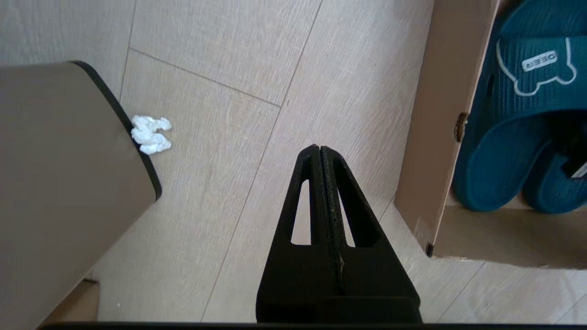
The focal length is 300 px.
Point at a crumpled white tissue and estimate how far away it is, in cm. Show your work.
Position in the image: (151, 134)
Edge pixels: (150, 155), (151, 117)
Size in pixels = √((151 - 150)² + (155 - 117)²) = 38 px
Physical size ≈ 5.2 cm
Depth = focal length · physical size / size in pixels = 300 · 5.2 / 38 = 41.1 cm
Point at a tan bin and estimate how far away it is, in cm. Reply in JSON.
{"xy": [69, 183], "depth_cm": 29.2}
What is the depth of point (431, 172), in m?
0.34
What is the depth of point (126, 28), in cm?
36.1
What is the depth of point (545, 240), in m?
0.38
